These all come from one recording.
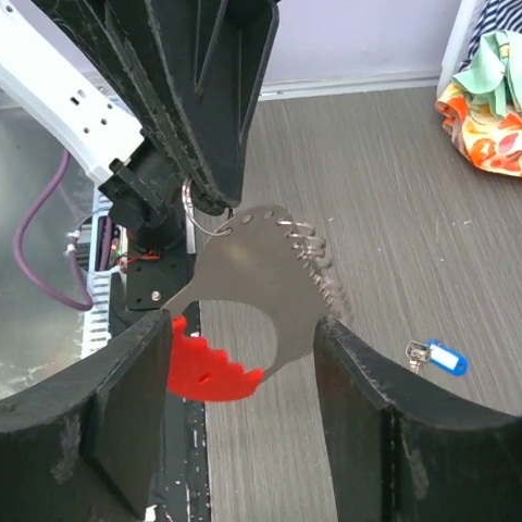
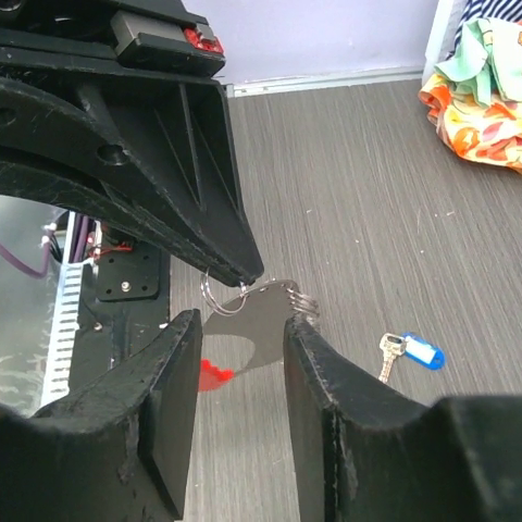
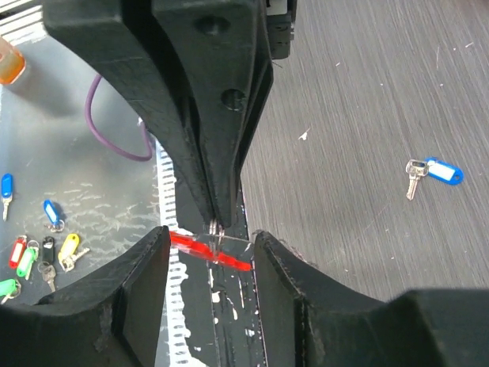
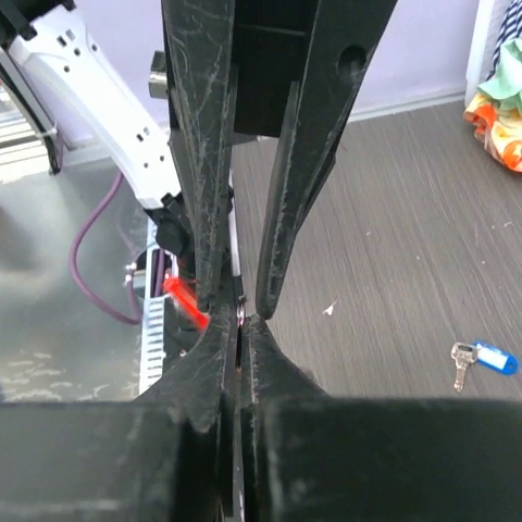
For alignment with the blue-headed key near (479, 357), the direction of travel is right.
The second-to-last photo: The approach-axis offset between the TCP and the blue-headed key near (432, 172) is 8.2 inches.
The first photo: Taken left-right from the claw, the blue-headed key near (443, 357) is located 8.1 inches to the right.
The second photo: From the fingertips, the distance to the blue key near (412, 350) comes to 14.4 inches.
